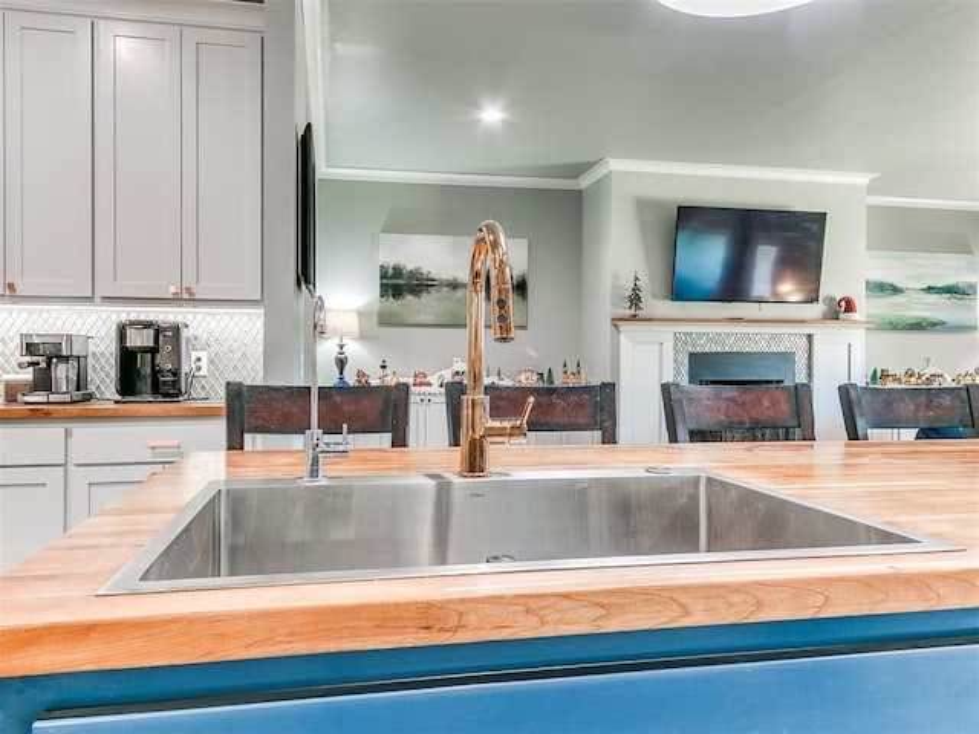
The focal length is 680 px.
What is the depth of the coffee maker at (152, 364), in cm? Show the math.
Endpoints: (151, 320), (151, 400)
Physical size ≈ 31.6 cm
Apparent size = 400 - 320 = 80 px
Depth = focal length · physical size / apparent size = 680 · 31.6 / 80 = 268.6 cm
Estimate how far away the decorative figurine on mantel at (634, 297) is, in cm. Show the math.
Endpoints: (636, 272), (636, 317)
Physical size ≈ 36.1 cm
Apparent size = 317 - 272 = 45 px
Depth = focal length · physical size / apparent size = 680 · 36.1 / 45 = 545.5 cm
